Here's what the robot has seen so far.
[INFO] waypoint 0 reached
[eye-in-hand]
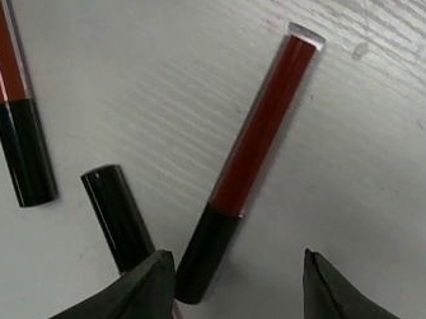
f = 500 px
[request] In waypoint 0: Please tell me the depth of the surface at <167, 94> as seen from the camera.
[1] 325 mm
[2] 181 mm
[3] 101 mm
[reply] [2] 181 mm
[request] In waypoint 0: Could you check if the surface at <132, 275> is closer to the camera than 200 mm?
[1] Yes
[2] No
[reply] [1] Yes
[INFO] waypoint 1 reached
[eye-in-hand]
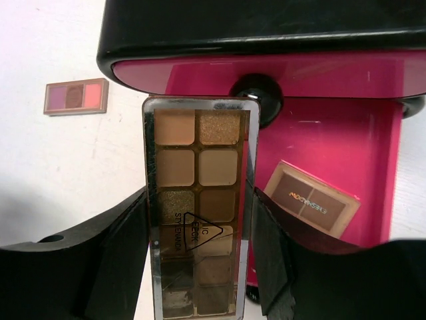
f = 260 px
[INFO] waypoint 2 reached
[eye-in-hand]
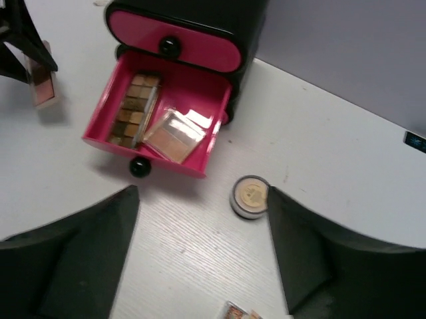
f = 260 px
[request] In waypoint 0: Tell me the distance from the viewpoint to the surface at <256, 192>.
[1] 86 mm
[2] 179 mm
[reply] [2] 179 mm
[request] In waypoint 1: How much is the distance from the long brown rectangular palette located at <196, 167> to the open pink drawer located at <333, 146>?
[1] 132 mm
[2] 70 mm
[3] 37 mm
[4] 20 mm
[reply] [1] 132 mm
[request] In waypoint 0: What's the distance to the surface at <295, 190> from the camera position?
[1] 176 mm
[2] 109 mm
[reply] [1] 176 mm
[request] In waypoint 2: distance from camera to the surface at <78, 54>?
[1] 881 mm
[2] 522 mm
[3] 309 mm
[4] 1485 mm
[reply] [2] 522 mm
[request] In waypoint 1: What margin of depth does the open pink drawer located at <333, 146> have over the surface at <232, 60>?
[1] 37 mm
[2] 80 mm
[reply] [2] 80 mm
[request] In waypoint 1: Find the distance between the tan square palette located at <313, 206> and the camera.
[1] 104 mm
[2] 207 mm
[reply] [2] 207 mm
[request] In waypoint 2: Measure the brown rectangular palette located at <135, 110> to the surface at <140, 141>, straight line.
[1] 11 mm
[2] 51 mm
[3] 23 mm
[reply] [2] 51 mm
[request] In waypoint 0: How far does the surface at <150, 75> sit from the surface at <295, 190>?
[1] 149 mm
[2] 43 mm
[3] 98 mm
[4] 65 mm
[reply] [4] 65 mm
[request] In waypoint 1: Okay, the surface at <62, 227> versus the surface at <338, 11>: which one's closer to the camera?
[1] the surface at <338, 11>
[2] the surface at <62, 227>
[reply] [1] the surface at <338, 11>
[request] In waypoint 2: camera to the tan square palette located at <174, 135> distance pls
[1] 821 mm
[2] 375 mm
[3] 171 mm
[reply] [2] 375 mm
